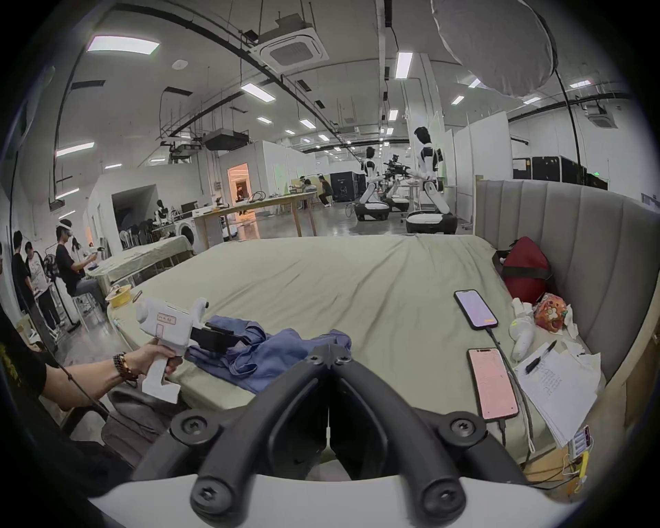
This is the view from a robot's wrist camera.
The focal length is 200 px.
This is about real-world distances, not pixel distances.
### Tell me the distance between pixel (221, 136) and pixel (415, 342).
756 cm

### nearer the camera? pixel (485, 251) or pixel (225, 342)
pixel (225, 342)

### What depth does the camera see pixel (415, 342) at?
37 cm

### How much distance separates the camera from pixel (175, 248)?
181 cm

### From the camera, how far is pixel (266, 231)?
461 cm

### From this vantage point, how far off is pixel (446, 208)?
224 cm

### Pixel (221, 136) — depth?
503 cm

